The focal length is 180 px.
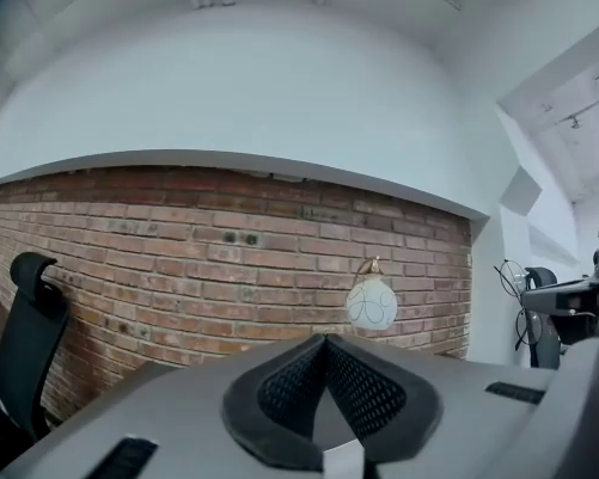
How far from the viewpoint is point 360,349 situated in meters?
0.08

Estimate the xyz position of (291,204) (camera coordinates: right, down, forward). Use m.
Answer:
(-0.029, -0.118, 0.613)

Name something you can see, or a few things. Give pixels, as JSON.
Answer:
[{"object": "case", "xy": [343, 472]}]

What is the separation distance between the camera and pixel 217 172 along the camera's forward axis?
602mm

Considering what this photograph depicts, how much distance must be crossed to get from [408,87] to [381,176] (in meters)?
0.62

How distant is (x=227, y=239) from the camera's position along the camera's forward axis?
57.0 cm

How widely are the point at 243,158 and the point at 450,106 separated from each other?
1137mm

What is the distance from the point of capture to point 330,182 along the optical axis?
59.2 centimetres

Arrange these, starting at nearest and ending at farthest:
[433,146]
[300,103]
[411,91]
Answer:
1. [300,103]
2. [433,146]
3. [411,91]

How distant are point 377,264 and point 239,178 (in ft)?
1.71

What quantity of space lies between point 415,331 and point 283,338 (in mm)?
522

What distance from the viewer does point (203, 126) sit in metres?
0.48

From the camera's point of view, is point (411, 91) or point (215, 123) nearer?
point (215, 123)

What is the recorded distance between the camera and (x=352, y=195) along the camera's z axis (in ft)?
2.13

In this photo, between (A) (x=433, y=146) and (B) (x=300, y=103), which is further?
(A) (x=433, y=146)

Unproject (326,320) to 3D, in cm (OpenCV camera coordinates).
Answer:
(8.7, 26.9, 55.8)

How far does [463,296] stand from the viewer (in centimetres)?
64.2

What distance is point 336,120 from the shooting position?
53.9 centimetres
